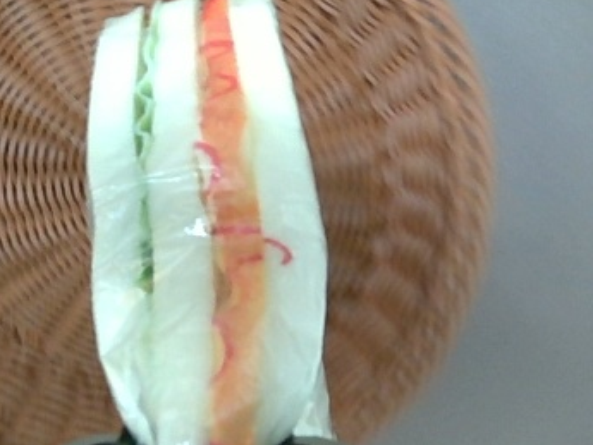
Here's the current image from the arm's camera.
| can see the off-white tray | nope |
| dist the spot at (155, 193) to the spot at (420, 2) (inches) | 6.1 |
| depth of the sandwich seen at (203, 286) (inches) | 5.3 |
